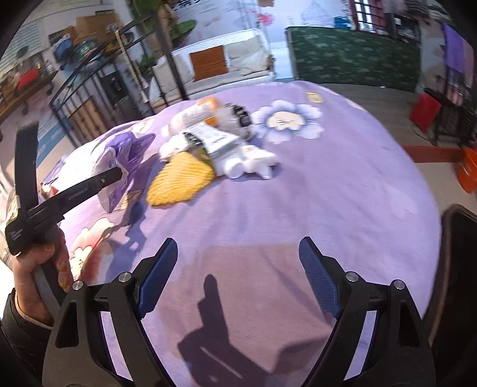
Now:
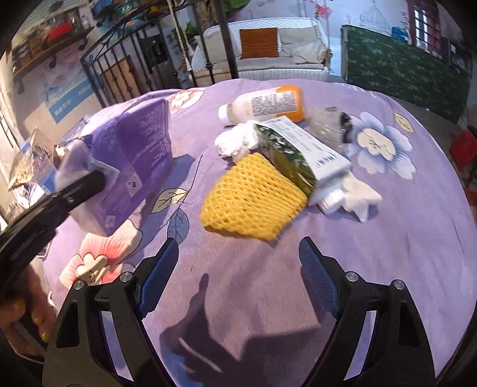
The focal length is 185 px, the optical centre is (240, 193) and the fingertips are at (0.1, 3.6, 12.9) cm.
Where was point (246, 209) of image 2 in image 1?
[172, 186]
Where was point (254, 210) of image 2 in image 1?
[176, 185]
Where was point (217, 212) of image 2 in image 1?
[154, 194]
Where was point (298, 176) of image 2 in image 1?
[204, 157]
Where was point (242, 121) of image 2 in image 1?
[176, 133]
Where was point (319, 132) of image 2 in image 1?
[223, 125]
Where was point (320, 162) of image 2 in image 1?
[214, 142]
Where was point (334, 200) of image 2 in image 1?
[230, 166]
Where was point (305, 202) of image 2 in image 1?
[212, 172]
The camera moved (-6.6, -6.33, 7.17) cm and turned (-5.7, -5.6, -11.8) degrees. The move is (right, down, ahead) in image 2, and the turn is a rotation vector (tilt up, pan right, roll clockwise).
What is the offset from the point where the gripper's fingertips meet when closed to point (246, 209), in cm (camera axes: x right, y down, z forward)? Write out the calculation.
Same point in image 1: (172, 186)
Lens distortion: small
Corrected for the turn = (172, 186) rotated by (5.7, 5.6, 11.8) degrees = (196, 156)
Parallax in y = 156 - 209 = -53 px
Pixels from centre = 156 - 193 = -37 px
Depth = (focal length × move down - pixels from centre × move ahead) / parallax = (185 × (-6.33) - (-37) × 7.17) / (-53) = (-1171.05 - (-265.29)) / (-53) = -905.76 / (-53) = 17.1 cm
Right of the camera = (x - centre x) × depth / focal length = (246 - 240) × 17.1 / 185 = 0.6 cm
Down from the camera = (y - centre y) × depth / focal length = (209 - 193) × 17.1 / 185 = 1.5 cm
Offset = (right, down, depth) - fingertips = (0.6, 1.5, 17.1) - (0.1, 3.6, 12.9) = (0.5, -2.1, 4.2) cm
Between the fingers? no
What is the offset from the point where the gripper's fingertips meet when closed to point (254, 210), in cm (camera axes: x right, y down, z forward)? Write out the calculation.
Same point in image 1: (176, 185)
Lens distortion: small
Corrected for the turn = (176, 185) rotated by (5.7, 5.6, 11.8) degrees = (200, 156)
Parallax in x = 200 - 254 = -54 px
Pixels from centre = 200 - 240 = -40 px
Depth = (focal length × move right - pixels from centre × move ahead) / parallax = (185 × (-6.6) - (-40) × 7.17) / (-54) = (-1221 - (-286.8)) / (-54) = -934.2 / (-54) = 17.3 cm
Right of the camera = (x - centre x) × depth / focal length = (254 - 240) × 17.3 / 185 = 1.3 cm
Down from the camera = (y - centre y) × depth / focal length = (210 - 193) × 17.3 / 185 = 1.6 cm
Offset = (right, down, depth) - fingertips = (1.3, 1.6, 17.3) - (0.1, 3.6, 12.9) = (1.2, -2.0, 4.4) cm
Between the fingers? no
